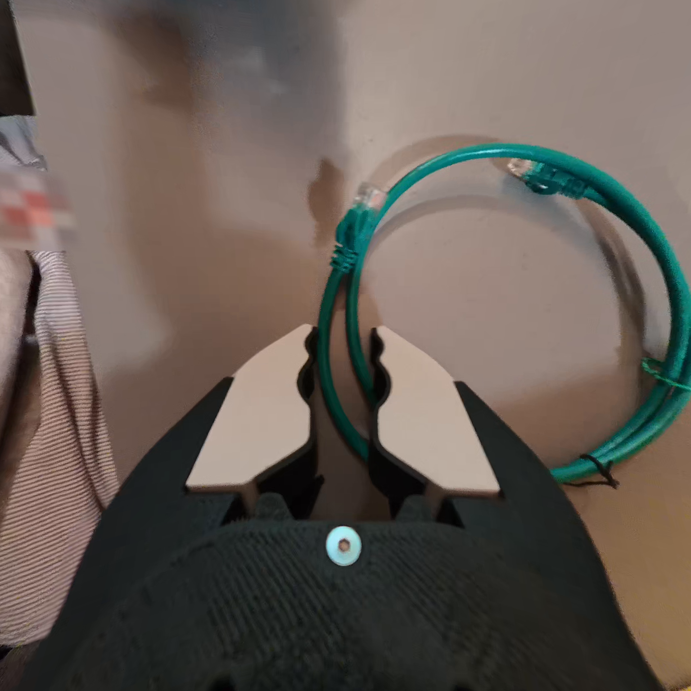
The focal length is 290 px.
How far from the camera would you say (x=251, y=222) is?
15.6 cm

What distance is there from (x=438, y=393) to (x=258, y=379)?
0.058 meters

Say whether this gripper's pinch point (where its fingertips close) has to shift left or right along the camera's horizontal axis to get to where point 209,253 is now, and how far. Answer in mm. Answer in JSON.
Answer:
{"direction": "left", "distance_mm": 72}

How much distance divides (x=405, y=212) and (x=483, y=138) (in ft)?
0.209

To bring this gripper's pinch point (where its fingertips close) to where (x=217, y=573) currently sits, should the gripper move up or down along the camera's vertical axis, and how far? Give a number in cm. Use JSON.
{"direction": "down", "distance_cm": 4.4}

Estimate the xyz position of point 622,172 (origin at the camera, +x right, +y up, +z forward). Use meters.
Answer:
(0.153, 0.096, 0.160)

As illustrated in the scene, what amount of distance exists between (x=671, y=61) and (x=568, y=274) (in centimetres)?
14.9

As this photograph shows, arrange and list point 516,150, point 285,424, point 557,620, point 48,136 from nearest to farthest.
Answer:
point 557,620
point 285,424
point 516,150
point 48,136

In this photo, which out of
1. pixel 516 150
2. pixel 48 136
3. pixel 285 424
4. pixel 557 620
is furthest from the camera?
pixel 48 136

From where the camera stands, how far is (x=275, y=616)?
0.139 feet

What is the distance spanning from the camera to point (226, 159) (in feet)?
0.528

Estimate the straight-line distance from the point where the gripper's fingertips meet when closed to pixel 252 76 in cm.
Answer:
15.9

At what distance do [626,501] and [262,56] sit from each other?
1.001 ft

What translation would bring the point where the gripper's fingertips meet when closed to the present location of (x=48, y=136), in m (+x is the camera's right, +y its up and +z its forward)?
(-0.165, 0.109, 0.016)

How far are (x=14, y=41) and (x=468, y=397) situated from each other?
0.472 metres

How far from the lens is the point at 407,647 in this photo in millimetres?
40

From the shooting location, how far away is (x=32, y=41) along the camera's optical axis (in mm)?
169

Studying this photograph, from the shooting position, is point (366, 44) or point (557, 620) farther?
point (366, 44)

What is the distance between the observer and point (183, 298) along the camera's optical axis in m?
0.150

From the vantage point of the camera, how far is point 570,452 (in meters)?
0.141

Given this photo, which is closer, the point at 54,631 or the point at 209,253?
the point at 54,631

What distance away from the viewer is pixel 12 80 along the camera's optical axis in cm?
98.1

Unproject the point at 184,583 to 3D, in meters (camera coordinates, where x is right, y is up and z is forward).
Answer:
(-0.025, -0.037, 0.045)

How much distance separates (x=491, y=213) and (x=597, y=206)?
2.29 inches

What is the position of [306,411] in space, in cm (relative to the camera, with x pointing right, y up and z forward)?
(-1.1, -1.9, 8.2)

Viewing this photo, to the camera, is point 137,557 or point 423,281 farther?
point 423,281

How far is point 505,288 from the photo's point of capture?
152mm
